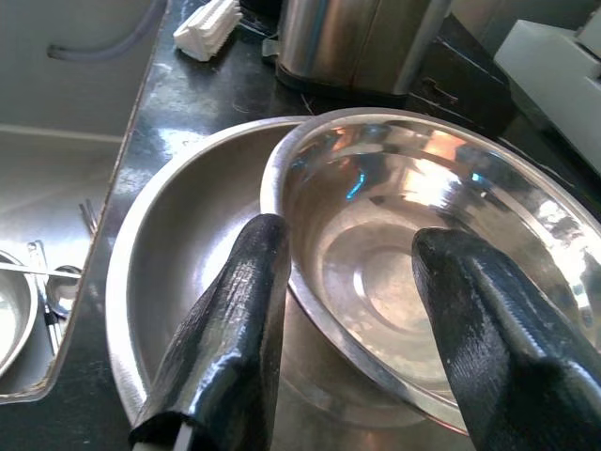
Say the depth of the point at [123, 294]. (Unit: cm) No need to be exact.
11 centimeters
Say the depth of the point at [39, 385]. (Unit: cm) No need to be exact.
13 centimeters
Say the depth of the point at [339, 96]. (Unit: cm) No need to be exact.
29 centimeters
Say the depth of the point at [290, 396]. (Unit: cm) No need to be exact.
13 centimeters
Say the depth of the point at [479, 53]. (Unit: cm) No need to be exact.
43 centimeters
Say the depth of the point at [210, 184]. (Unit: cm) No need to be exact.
17 centimeters
